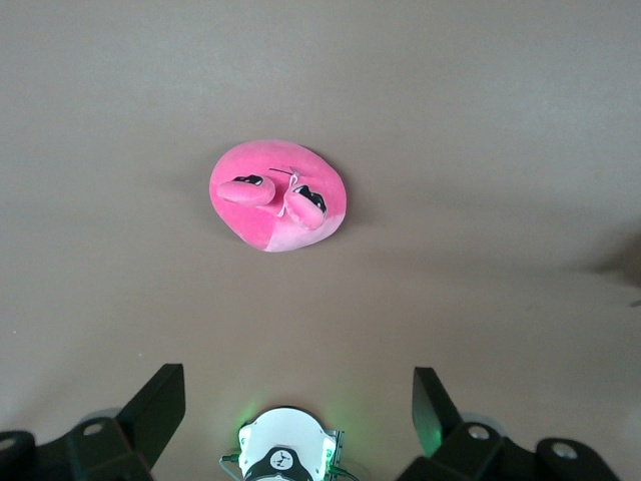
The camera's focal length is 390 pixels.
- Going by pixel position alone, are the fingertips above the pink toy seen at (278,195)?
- no
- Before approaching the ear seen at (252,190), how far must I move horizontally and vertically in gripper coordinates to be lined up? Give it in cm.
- left by 6.6 cm and up by 9.7 cm
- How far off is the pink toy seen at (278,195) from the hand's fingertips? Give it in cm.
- 31.4 cm
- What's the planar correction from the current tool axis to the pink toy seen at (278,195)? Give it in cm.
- left by 4.2 cm and up by 9.3 cm
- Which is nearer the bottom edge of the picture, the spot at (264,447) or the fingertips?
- the spot at (264,447)
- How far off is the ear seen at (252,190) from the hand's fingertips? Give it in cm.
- 28.5 cm
